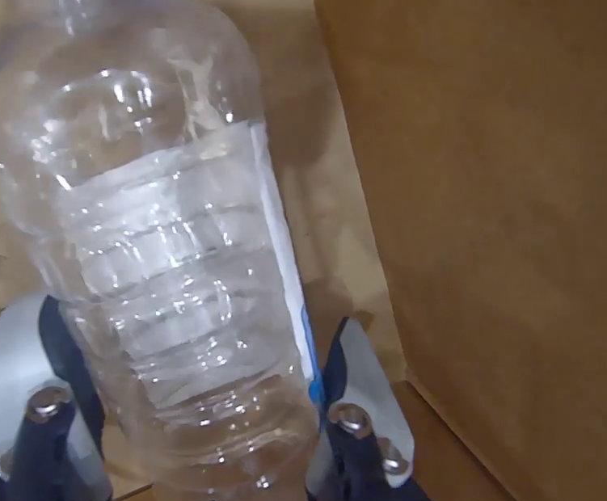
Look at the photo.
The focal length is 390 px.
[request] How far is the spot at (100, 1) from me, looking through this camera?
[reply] 8.3 centimeters
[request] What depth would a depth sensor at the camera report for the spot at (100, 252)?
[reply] 8.5 centimeters
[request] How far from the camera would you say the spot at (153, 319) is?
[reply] 9.0 centimeters
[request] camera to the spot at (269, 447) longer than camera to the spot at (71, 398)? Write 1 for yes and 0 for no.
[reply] 1
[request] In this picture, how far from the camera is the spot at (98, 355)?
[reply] 9.1 centimeters
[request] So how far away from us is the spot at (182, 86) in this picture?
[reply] 8.7 centimeters
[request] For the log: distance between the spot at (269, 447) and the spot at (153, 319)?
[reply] 5.0 centimeters
